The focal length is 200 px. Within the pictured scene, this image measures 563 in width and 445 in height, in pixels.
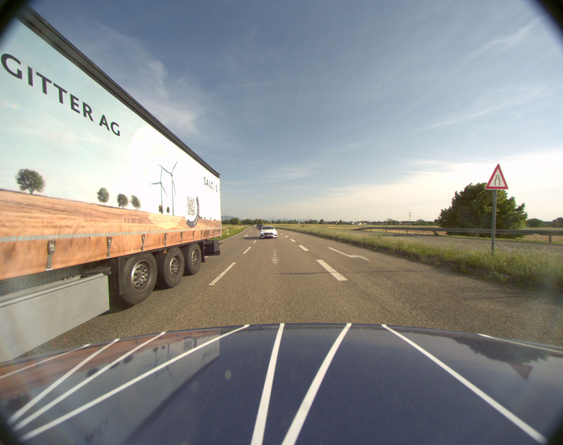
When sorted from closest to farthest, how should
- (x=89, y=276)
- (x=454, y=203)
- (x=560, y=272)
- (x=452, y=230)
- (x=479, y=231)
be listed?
(x=89, y=276), (x=560, y=272), (x=479, y=231), (x=452, y=230), (x=454, y=203)

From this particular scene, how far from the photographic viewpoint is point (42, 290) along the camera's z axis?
2.58 meters

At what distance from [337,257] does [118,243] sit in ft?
26.7

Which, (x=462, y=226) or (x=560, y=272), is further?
(x=462, y=226)

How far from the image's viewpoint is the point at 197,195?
6.66 m

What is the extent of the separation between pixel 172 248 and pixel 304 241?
45.4 feet

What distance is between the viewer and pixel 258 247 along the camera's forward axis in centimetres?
1441

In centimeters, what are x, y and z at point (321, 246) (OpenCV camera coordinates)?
(277, 151, 1401)

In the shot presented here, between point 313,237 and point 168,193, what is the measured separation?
18.7 meters

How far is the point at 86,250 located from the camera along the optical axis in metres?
2.76

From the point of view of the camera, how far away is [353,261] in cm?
823

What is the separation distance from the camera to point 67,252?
97.0 inches

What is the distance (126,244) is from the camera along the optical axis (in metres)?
3.44

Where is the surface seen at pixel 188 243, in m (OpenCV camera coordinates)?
(-2.78, 0.55, 5.84)

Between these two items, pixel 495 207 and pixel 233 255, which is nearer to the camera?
pixel 233 255

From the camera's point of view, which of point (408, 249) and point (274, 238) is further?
point (274, 238)

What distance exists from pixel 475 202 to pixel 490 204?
1062 mm

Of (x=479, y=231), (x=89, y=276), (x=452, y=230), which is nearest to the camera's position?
(x=89, y=276)

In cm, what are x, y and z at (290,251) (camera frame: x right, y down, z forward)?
(47, 160, 1167)

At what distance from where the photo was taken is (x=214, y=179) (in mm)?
8860

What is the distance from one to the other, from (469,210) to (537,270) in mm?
19746

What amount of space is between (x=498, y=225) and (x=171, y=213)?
26400 mm

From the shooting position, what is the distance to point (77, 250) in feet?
8.50
